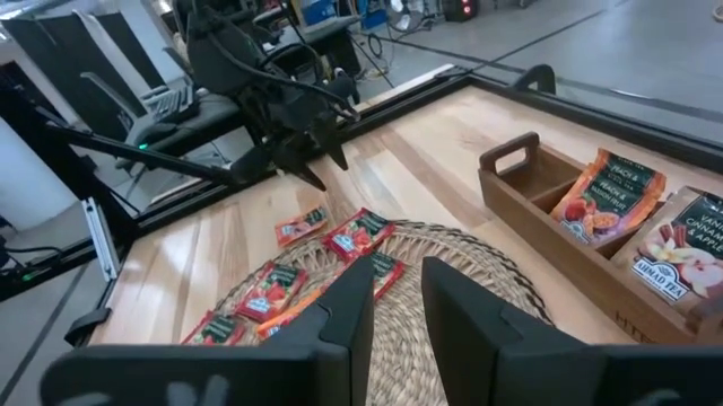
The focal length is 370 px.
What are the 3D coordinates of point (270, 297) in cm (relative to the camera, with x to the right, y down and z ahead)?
(-10.2, 10.4, 41.0)

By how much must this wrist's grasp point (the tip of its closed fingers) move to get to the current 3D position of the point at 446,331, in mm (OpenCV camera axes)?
(9, 10, -25)

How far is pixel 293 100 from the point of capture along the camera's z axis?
0.401 metres

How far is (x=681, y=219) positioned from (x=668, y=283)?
4.5cm

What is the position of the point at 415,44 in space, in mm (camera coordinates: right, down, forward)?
(599, -1814, 4156)

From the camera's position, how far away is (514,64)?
281.4 centimetres

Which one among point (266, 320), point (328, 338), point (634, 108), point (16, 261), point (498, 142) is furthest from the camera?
point (634, 108)

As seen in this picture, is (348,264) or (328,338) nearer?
(328,338)

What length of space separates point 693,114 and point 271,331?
2.151m

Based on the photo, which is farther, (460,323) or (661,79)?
(661,79)

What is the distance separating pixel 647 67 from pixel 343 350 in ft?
9.227

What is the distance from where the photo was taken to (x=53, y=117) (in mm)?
568

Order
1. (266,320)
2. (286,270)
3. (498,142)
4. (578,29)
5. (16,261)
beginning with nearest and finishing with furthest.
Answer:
(266,320) → (286,270) → (498,142) → (16,261) → (578,29)

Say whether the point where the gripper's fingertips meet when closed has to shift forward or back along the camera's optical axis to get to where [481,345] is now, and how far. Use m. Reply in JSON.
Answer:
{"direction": "back", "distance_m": 0.044}

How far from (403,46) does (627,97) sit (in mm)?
2737

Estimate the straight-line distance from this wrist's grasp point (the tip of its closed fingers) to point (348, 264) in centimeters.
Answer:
31.2

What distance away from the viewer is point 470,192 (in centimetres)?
45.7

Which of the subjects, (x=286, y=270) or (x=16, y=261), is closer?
(x=286, y=270)

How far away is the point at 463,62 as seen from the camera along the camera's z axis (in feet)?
10.636

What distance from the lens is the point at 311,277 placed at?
16.63 inches

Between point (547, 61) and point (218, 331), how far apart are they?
299.0 cm

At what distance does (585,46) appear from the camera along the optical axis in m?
2.649

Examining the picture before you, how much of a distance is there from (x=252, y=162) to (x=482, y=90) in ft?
1.540

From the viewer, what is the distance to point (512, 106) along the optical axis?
0.597 meters

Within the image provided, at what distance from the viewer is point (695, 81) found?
1.870m

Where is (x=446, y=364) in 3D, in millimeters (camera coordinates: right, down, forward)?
(20, 37, 85)

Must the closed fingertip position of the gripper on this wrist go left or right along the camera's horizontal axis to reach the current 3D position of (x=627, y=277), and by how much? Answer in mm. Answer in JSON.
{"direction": "right", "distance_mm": 170}
